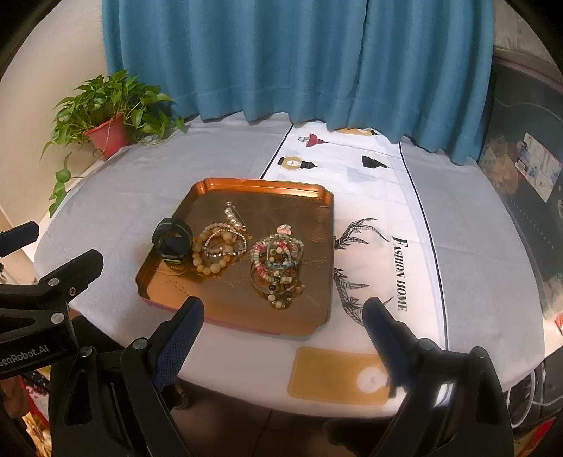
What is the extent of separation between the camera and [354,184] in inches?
15.57

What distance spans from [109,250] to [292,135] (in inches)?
20.04

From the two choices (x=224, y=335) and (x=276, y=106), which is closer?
(x=224, y=335)

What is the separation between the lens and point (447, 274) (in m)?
0.26

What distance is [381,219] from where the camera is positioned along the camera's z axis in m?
0.33

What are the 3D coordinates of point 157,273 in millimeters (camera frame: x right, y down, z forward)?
(-175, 51, 266)

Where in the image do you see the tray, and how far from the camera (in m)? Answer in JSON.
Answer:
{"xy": [243, 316], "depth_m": 0.232}

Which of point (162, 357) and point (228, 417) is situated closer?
point (162, 357)

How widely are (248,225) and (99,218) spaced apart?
344mm

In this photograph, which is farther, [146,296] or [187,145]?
[187,145]

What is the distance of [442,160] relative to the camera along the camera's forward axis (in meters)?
0.47

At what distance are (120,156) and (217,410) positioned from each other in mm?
723

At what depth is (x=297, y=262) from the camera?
265 millimetres

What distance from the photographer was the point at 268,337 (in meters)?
0.22

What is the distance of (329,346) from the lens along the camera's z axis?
208 mm

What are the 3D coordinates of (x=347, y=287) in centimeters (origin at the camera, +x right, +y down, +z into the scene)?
(8.2, 6.1, 25.6)

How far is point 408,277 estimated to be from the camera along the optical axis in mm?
261

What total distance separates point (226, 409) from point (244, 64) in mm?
697
